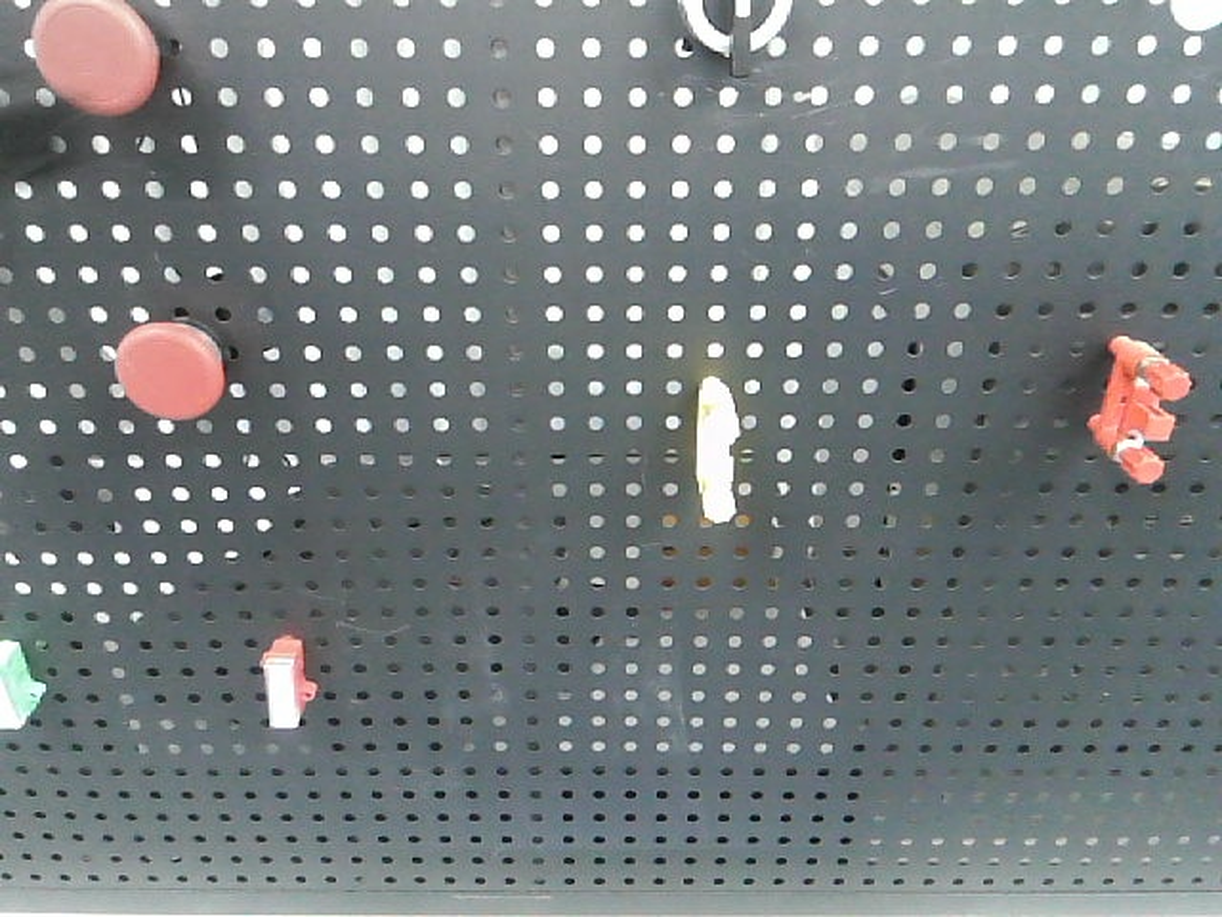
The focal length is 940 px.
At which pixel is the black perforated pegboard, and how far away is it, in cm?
(468, 277), 35.7 cm
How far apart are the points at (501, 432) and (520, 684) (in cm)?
13.2
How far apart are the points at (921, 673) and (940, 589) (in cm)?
4.6
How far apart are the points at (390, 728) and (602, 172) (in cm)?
28.2
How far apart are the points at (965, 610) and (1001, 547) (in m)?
0.034
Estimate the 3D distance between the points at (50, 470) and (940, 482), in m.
0.373
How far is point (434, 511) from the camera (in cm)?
40.3
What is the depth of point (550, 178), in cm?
34.1
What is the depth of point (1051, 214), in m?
0.349
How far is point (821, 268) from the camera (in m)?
0.356
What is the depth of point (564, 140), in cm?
33.6
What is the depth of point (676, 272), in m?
0.357
